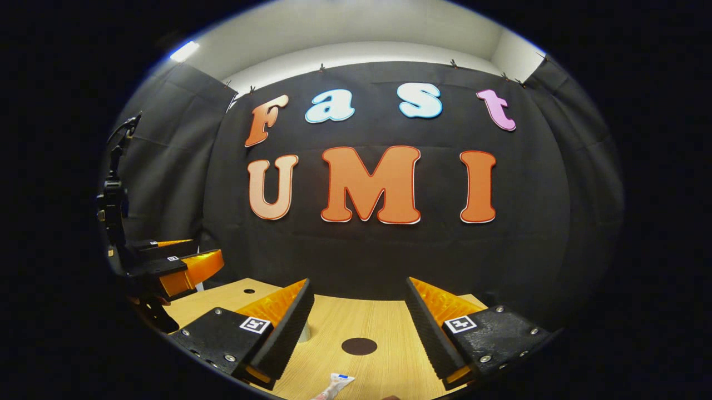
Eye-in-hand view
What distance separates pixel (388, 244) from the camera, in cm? approx. 61.3cm
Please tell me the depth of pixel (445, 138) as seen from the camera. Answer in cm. approx. 55.7cm
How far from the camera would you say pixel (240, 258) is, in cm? approx. 69.7cm
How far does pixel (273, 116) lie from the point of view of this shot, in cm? approx. 71.6cm
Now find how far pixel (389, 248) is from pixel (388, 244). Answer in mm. approx. 20mm
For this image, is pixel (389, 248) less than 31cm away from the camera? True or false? false
